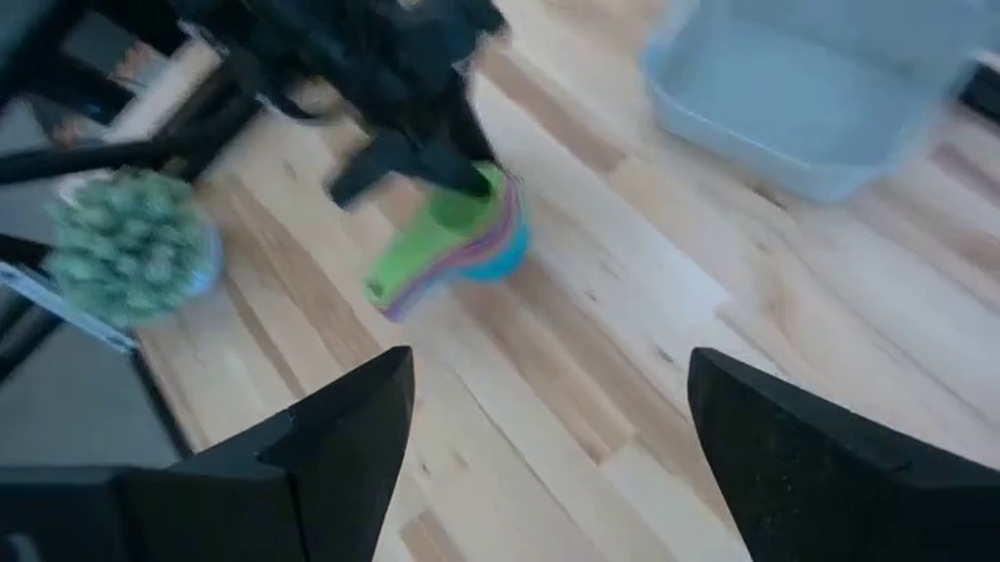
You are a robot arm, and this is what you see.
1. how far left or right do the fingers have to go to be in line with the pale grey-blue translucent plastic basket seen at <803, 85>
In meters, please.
0.244m to the right.
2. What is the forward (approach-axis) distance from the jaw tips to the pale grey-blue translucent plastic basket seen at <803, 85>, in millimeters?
Roughly 366mm.
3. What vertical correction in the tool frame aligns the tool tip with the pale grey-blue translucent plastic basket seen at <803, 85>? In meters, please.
0.065m up.
